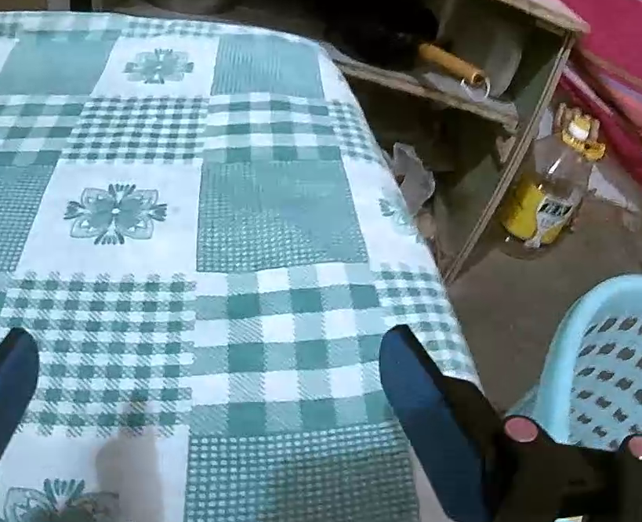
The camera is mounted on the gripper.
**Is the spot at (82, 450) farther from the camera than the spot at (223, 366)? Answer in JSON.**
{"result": false}

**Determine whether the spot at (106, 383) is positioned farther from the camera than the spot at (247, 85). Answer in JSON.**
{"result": false}

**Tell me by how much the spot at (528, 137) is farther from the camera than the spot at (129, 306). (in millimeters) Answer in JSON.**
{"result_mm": 534}

